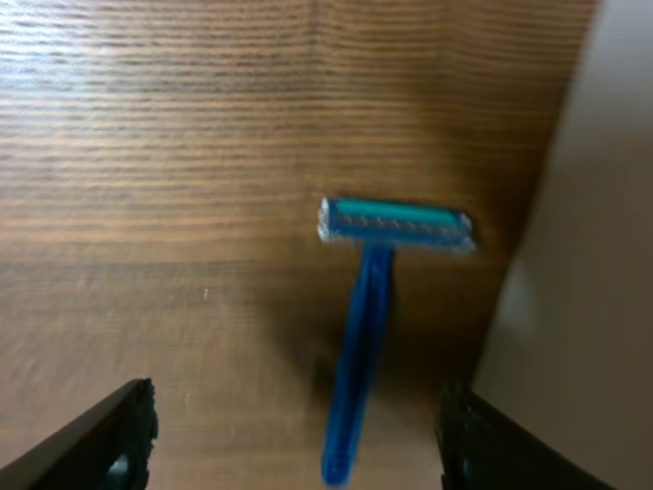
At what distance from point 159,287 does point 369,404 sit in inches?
3.56

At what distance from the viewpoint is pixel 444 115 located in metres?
0.135

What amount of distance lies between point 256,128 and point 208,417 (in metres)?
0.108

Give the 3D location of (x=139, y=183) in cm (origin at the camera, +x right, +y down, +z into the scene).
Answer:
(-5.6, -1.9, 13.0)

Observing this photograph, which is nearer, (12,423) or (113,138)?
(113,138)

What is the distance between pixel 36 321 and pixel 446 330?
5.61 inches

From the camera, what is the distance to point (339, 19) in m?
0.122

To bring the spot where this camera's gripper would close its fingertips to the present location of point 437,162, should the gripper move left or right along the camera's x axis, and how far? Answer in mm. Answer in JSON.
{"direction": "right", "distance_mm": 41}

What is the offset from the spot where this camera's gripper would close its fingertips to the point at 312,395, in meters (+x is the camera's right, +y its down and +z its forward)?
(0.001, 0.023, 0.071)

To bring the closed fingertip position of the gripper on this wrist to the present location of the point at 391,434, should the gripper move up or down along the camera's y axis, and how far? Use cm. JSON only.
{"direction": "down", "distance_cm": 4.2}

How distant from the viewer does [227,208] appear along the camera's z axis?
0.136m

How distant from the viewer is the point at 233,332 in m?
0.152

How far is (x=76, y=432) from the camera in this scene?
0.067 meters

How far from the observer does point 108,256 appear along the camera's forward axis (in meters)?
0.136

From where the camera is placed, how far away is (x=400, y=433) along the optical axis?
0.179 meters

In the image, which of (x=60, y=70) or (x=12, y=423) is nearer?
(x=60, y=70)

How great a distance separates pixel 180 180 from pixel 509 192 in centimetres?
10.5

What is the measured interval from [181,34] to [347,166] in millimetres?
60

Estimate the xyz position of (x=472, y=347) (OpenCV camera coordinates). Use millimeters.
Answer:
(54, 38, 167)

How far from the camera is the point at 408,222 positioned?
0.143 meters

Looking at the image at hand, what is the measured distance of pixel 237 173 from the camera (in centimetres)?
13.3

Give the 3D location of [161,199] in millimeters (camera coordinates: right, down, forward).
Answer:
(-51, -14, 132)

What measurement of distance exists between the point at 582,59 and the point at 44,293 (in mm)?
182

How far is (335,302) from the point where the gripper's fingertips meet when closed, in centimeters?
6.1

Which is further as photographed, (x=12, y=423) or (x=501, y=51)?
(x=12, y=423)
